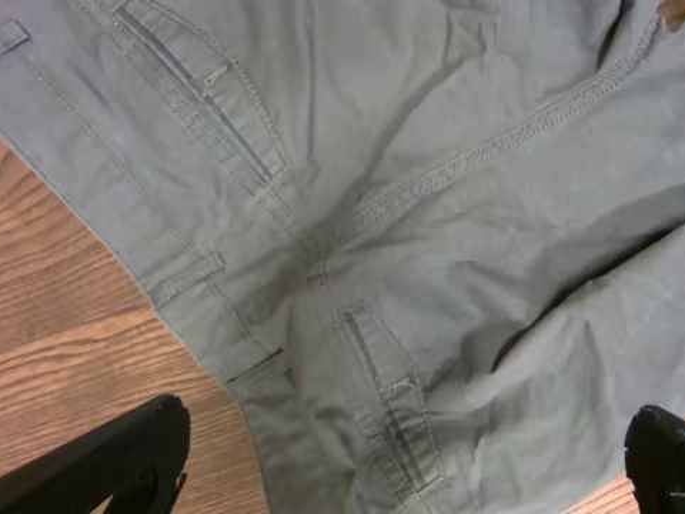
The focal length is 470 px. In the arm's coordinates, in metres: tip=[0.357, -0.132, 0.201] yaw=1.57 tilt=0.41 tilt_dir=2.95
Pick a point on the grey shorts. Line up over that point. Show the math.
Grey shorts: pixel (477, 219)
Where the gripper would land: (383, 293)
Error right in the image ≈ 0.061 m
Error up in the image ≈ 0.048 m
Image right, in the arm's axes = (cos(yaw), sin(yaw)) = (cos(1.57), sin(1.57)) = (0.001, 1.000)
Image up, in the arm's axes = (-sin(yaw), cos(yaw)) = (-1.000, 0.001)
Move = error right · image right + error up · image up = 0.061 · (0.001, 1.000) + 0.048 · (-1.000, 0.001) = (-0.048, 0.061) m
Target = tip + move = (0.357, -0.132) + (-0.048, 0.061) = (0.309, -0.071) m
Distance to move = √((-0.048)² + 0.061²) = 0.078 m
Lined up to begin with (within 0.02 m)? 0.078 ≥ 0.02, so no
